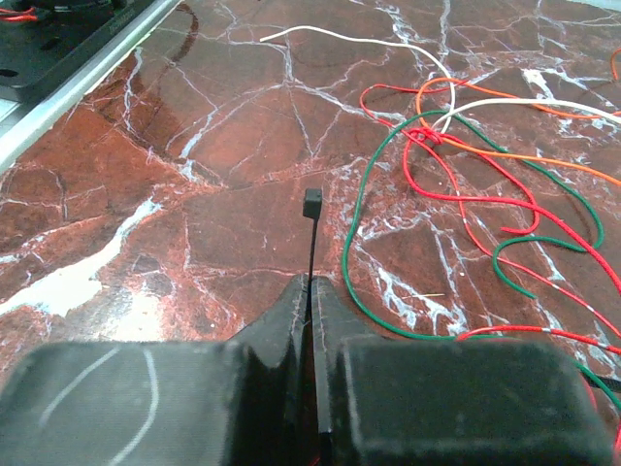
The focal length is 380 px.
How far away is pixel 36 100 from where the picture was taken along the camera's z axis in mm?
207

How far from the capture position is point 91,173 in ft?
0.600

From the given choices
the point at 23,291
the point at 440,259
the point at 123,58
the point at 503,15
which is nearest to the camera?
the point at 23,291

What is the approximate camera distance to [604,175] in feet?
0.748

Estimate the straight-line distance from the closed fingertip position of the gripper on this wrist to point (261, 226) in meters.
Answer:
0.040

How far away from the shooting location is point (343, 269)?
16.7 cm

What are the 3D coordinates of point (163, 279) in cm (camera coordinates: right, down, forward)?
(-6.1, 1.8, 15.4)

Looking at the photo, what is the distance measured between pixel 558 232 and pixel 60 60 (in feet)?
0.950

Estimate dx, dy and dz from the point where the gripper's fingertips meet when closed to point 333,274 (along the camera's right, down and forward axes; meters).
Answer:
(0.014, -0.001, 0.016)

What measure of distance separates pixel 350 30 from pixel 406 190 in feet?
0.579

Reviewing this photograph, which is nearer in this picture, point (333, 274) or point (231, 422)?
point (231, 422)

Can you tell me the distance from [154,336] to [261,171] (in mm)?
96

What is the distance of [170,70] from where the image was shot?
24.3 cm

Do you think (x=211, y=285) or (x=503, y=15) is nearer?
(x=211, y=285)

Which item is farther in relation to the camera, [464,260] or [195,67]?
[195,67]

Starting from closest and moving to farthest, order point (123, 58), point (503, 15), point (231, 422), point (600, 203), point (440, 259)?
point (231, 422) → point (440, 259) → point (600, 203) → point (123, 58) → point (503, 15)

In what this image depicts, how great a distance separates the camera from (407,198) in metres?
0.199

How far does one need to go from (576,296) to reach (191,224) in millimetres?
179

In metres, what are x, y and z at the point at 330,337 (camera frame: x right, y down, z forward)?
(0.004, 0.022, 0.083)

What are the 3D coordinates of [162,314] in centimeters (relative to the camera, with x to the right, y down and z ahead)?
(-5.8, 3.0, 14.5)

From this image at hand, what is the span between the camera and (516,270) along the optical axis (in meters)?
0.179

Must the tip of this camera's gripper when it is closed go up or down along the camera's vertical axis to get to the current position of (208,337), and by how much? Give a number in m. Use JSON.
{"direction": "down", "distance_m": 0.020}

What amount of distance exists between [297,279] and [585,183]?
7.67 inches

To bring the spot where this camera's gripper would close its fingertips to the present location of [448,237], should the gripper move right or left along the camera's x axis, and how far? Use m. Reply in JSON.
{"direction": "right", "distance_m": 0.072}

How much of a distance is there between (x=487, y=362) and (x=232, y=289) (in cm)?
13.2

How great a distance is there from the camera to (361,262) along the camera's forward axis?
6.72 inches

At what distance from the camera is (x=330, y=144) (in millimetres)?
218
